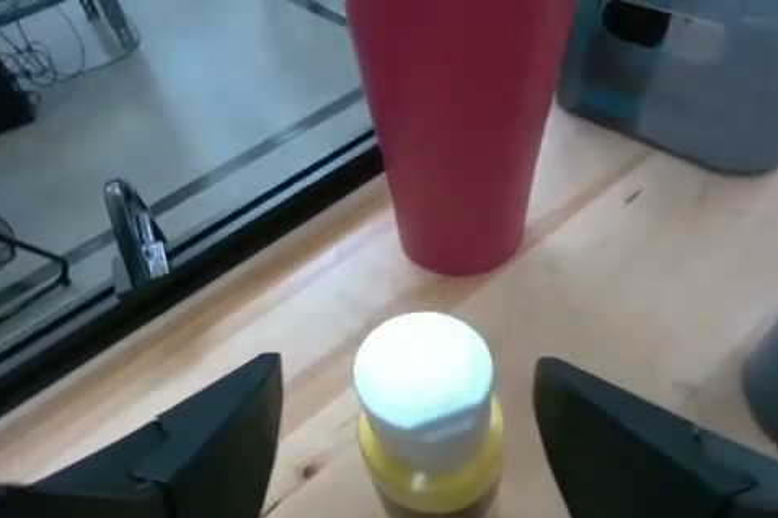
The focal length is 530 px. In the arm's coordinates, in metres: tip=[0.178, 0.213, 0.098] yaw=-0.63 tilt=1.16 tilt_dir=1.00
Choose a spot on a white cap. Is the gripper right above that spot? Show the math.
White cap: at (428, 440)
Where the gripper would land: (411, 389)
Offset right in the image ≈ 0.002 m
Offset up in the image ≈ -0.016 m
Image right, in the arm's axes = (cos(yaw), sin(yaw)) = (cos(-0.63), sin(-0.63)) = (0.808, -0.589)
Image up, in the arm's axes = (-sin(yaw), cos(yaw)) = (0.589, 0.808)
Move = offset right · image right + offset up · image up = 0.002 · (0.808, -0.589) + (-0.016) · (0.589, 0.808) = (-0.008, -0.014) m
Target = tip + move = (0.178, 0.213) + (-0.008, -0.014) = (0.170, 0.199) m
Distance to move = √((-0.008)² + (-0.014)²) = 0.016 m
Lined up (within 0.02 m)? 0.016 < 0.02, so yes
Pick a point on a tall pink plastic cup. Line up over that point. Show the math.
Tall pink plastic cup: at (465, 121)
Where the gripper would land: (411, 389)
Offset right in the image ≈ 0.025 m
Offset up in the image ≈ 0.102 m
Image right, in the arm's axes = (cos(yaw), sin(yaw)) = (cos(-0.63), sin(-0.63)) = (0.808, -0.589)
Image up, in the arm's axes = (-sin(yaw), cos(yaw)) = (0.589, 0.808)
Move = offset right · image right + offset up · image up = 0.025 · (0.808, -0.589) + 0.102 · (0.589, 0.808) = (0.080, 0.068) m
Target = tip + move = (0.178, 0.213) + (0.080, 0.068) = (0.258, 0.281) m
Distance to move = √(0.080² + 0.068²) = 0.105 m
Lined up before the move (within 0.02 m)? 0.105 ≥ 0.02, so no
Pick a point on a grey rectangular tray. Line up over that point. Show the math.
Grey rectangular tray: at (726, 74)
Where the gripper would land: (411, 389)
Offset right in the image ≈ 0.143 m
Offset up in the image ≈ 0.160 m
Image right, in the arm's axes = (cos(yaw), sin(yaw)) = (cos(-0.63), sin(-0.63)) = (0.808, -0.589)
Image up, in the arm's axes = (-sin(yaw), cos(yaw)) = (0.589, 0.808)
Move = offset right · image right + offset up · image up = 0.143 · (0.808, -0.589) + 0.160 · (0.589, 0.808) = (0.210, 0.045) m
Target = tip + move = (0.178, 0.213) + (0.210, 0.045) = (0.388, 0.258) m
Distance to move = √(0.210² + 0.045²) = 0.215 m
Lined up before the move (within 0.02 m)? 0.215 ≥ 0.02, so no
